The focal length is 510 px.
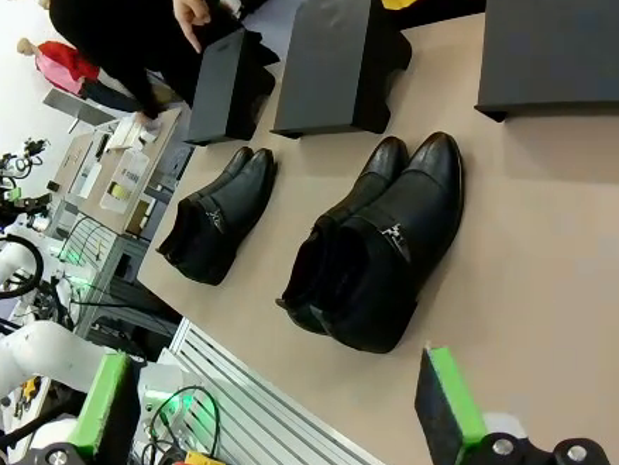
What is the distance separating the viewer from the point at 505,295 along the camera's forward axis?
0.479 metres

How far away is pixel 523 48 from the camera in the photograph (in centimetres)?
48.0

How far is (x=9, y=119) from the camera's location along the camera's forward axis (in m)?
4.506

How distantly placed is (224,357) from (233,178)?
0.383 m

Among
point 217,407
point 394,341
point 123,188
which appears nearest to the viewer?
point 394,341

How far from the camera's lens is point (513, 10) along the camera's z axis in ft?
1.620

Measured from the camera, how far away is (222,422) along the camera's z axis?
3.150 feet

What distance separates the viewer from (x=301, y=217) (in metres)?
0.801

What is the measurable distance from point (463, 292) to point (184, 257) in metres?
0.543

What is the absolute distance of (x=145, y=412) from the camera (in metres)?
1.088

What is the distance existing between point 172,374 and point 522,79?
98.4cm

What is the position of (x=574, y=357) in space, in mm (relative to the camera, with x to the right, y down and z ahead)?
(233, 108, 398)

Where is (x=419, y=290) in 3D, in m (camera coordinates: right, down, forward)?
(0.123, 0.065, 0.558)

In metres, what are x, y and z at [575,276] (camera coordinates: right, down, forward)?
(0.246, 0.041, 0.427)

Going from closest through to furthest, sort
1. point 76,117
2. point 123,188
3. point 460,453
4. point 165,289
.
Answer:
point 460,453
point 165,289
point 123,188
point 76,117

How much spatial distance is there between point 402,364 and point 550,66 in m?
0.345

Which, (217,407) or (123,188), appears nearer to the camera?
(217,407)

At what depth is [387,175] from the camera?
622 mm

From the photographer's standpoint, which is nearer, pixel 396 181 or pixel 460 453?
pixel 460 453

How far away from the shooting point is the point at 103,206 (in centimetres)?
236.3

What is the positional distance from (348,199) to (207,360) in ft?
2.085

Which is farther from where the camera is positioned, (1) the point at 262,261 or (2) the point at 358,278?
(1) the point at 262,261

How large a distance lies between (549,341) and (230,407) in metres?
0.696
